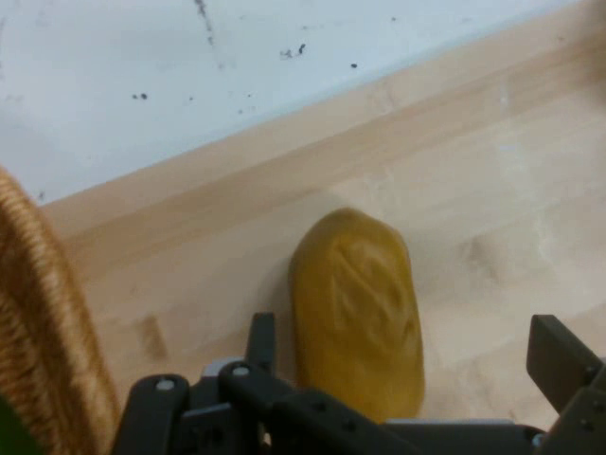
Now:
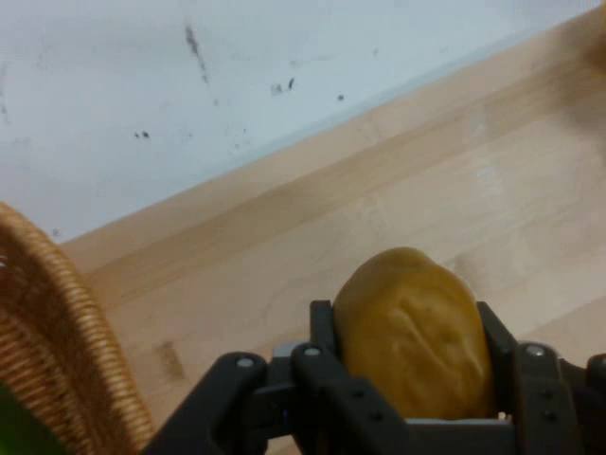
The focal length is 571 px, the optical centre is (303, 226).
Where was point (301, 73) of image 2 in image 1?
[314, 37]
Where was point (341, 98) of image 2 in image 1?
[354, 65]
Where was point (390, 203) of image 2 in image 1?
[402, 177]
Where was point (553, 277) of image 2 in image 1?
[580, 264]
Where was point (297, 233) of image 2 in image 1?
[299, 206]
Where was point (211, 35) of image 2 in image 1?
out of view
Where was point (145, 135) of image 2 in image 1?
[143, 96]
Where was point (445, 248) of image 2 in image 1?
[461, 229]
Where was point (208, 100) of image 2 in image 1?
[210, 62]
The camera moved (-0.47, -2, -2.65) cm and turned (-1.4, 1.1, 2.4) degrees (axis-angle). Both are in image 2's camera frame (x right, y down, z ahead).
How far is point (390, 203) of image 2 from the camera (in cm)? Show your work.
Match in image 1: (402, 177)
Lens distortion: small
With the camera's turn undone = (402, 177) rotated by (1.4, -1.1, -2.4) degrees = (389, 159)
Disparity in y = 159 − 203 = -44 px
Pixels from centre = 159 − 226 = -67 px
Depth = (focal length × move down − pixels from centre × move ahead) / disparity = (571 × (-2) − (-67) × (-2.65)) / (-44) = (-1142 − 177.55) / (-44) = -1319.55 / (-44) = 30.0 cm
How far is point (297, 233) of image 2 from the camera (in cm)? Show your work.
Match in image 1: (299, 206)
Lens distortion: small
With the camera's turn undone = (299, 206) rotated by (1.4, -1.1, -2.4) degrees = (287, 192)
Disparity in y = 192 − 233 = -41 px
Pixels from centre = 192 − 226 = -34 px
Depth = (focal length × move down − pixels from centre × move ahead) / disparity = (571 × (-2) − (-34) × (-2.65)) / (-41) = (-1142 − 90.1) / (-41) = -1232.1 / (-41) = 30.1 cm
